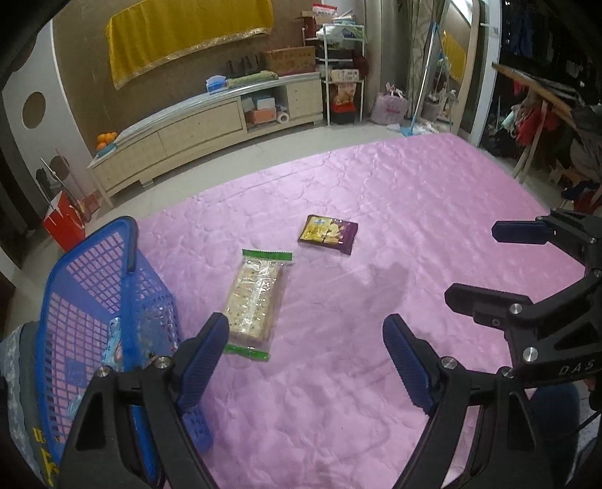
the long cracker packet at (256, 296) distance from the pink-covered desk at (414, 210):
26 cm
the small purple snack pouch at (327, 233) real-world length:
7 cm
the small purple snack pouch at (327, 233) depth value:
29 cm
